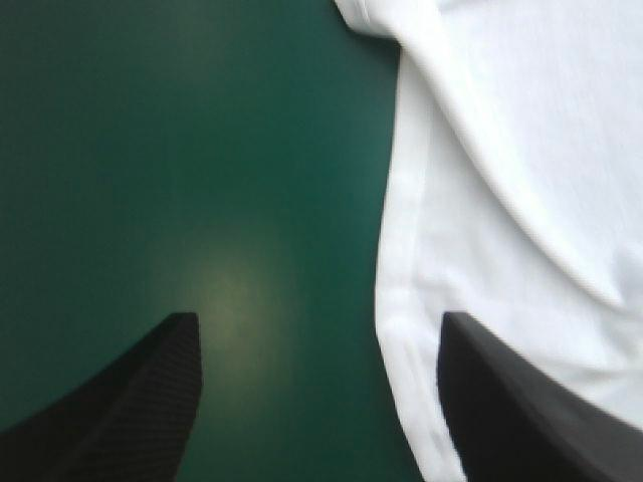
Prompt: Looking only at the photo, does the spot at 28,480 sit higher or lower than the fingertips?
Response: Lower.

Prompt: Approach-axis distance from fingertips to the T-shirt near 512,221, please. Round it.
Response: 16 centimetres.

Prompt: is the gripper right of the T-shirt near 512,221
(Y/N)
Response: N.

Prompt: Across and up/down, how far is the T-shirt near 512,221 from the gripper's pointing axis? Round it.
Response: Right 11 centimetres, then down 3 centimetres.

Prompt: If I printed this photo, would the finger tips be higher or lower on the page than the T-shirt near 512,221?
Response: Lower.

